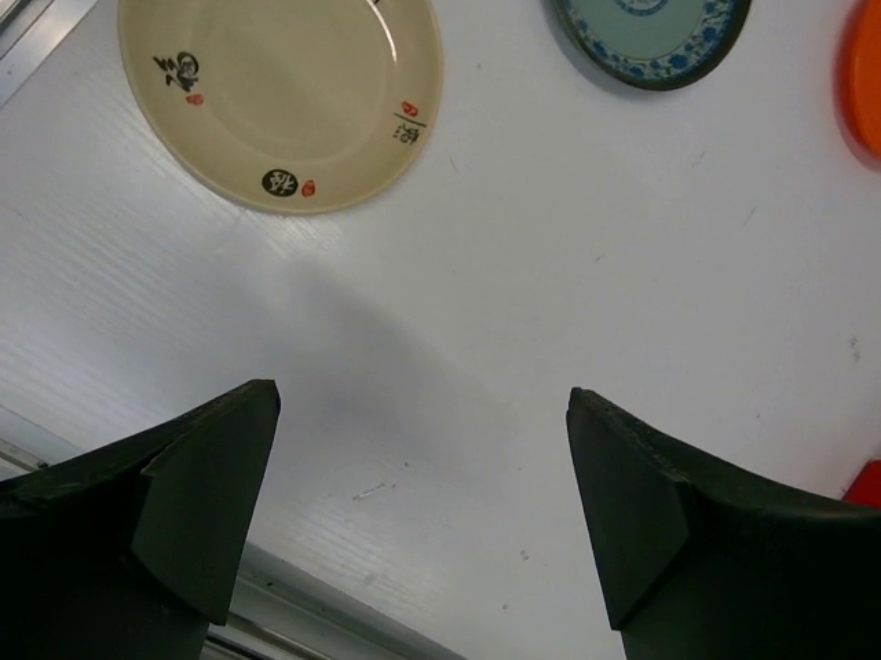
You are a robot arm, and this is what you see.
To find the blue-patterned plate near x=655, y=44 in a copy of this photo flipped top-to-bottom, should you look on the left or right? right
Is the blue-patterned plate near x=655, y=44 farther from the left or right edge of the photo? left
